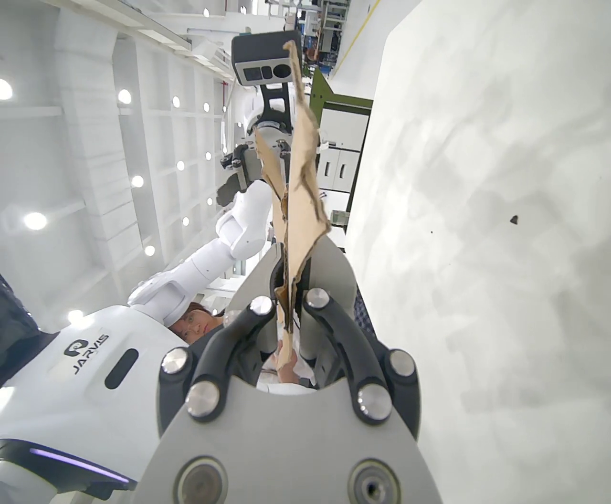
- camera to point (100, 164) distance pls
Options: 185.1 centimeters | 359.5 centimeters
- 359.5 centimeters
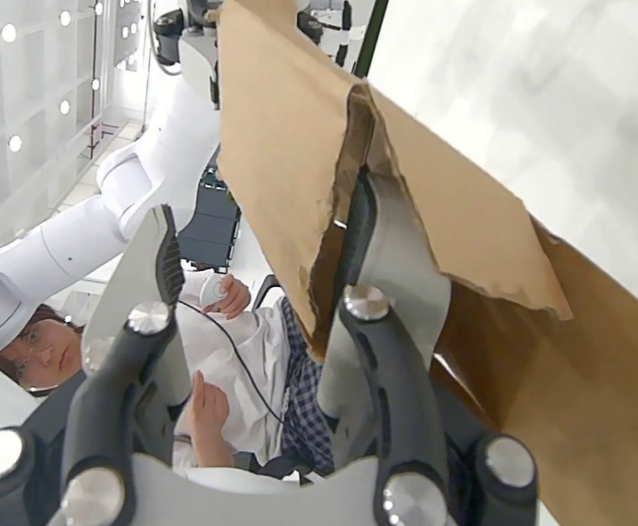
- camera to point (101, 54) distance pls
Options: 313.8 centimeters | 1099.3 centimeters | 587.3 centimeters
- 587.3 centimeters
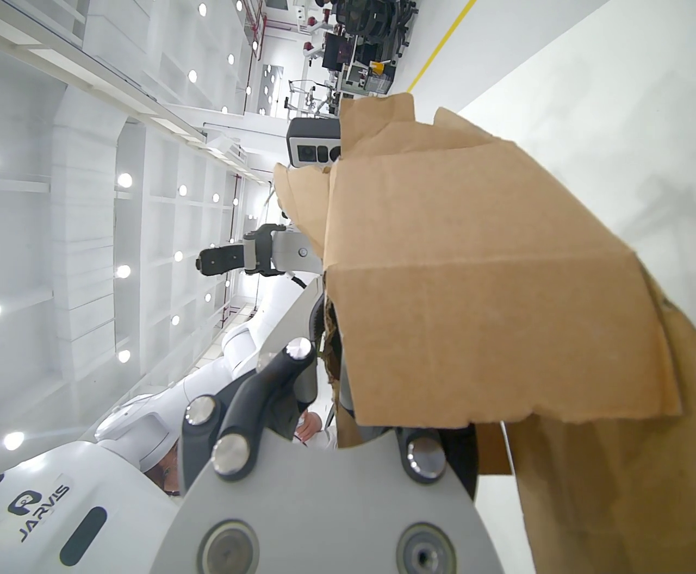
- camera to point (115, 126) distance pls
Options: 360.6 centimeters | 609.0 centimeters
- 360.6 centimeters
